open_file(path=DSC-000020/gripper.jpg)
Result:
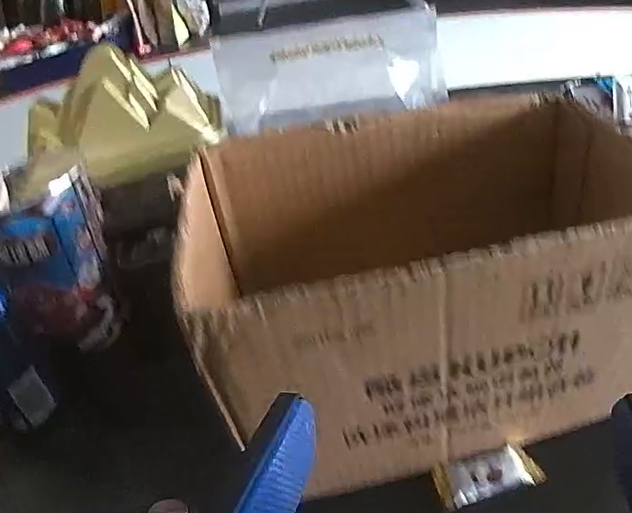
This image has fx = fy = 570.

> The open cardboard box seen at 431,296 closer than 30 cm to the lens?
yes
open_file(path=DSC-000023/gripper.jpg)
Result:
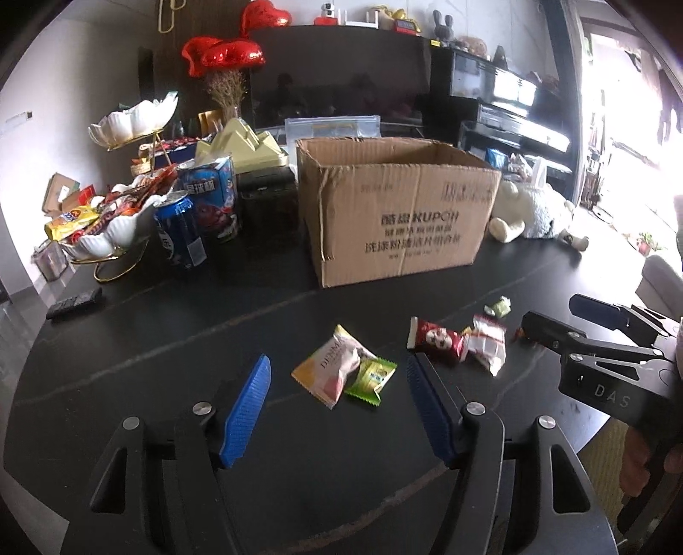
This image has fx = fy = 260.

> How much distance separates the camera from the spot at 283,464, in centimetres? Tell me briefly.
Looks like 16.7 cm.
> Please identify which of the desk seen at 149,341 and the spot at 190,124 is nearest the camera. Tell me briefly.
The desk seen at 149,341, it seems.
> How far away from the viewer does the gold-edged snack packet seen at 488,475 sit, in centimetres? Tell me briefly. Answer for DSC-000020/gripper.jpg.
Around 27.8 cm.
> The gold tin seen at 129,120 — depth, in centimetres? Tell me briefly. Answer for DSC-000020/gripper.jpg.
46.6 cm, roughly.
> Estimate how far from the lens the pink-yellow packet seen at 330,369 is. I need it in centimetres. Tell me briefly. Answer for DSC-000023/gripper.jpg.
Its depth is about 21.7 cm.
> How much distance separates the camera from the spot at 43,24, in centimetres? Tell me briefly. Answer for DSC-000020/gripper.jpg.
148.6 cm.
